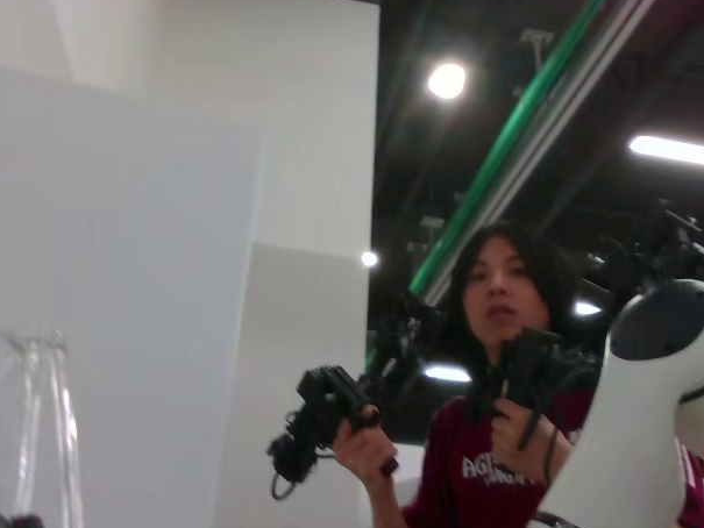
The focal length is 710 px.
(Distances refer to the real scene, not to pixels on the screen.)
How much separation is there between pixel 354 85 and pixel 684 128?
2.534 m

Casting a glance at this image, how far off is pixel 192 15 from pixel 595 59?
186.5cm

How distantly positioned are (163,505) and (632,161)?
4246 millimetres

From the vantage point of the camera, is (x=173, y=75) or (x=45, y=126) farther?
(x=173, y=75)

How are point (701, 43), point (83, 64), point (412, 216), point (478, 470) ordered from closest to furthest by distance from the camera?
point (478, 470) → point (83, 64) → point (701, 43) → point (412, 216)

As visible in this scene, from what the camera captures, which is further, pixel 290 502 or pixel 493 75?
pixel 493 75

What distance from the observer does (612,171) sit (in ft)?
14.960

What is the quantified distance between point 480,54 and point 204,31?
202.5 centimetres

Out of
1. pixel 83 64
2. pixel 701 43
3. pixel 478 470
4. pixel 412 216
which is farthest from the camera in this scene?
pixel 412 216

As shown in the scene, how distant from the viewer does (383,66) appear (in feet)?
13.962

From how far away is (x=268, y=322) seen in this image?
2.037 meters

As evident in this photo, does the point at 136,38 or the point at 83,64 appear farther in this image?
the point at 136,38

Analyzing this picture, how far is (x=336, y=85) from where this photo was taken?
8.208 ft

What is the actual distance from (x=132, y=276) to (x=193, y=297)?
0.080 m

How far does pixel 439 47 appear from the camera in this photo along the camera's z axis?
4055mm

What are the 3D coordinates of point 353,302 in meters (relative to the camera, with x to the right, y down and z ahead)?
(0.003, 0.117, 2.114)

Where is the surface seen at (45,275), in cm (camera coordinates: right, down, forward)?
(-37.0, 1.3, 86.1)

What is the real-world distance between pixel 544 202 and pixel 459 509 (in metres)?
4.137

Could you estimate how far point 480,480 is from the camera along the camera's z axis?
1.132m

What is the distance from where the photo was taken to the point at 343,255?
218.3 cm

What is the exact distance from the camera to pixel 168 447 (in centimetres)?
80.6

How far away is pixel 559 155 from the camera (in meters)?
4.551

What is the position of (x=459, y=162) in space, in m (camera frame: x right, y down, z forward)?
(0.734, -0.700, 4.885)
